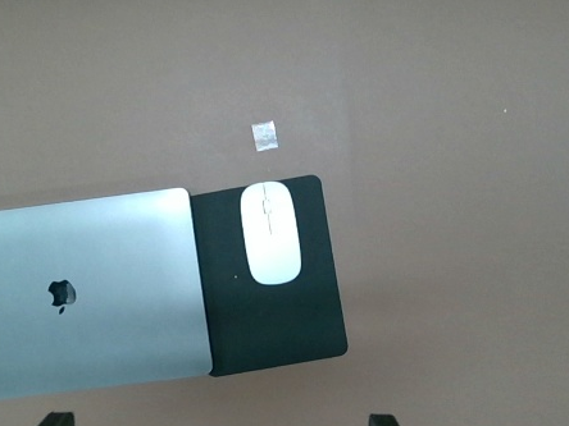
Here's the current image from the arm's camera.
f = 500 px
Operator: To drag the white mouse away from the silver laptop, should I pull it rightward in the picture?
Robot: yes
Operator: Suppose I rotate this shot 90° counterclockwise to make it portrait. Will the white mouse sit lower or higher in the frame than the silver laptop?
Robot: higher
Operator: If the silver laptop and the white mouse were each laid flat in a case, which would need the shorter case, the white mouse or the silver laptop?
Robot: the white mouse
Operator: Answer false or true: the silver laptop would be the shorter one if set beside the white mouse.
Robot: false
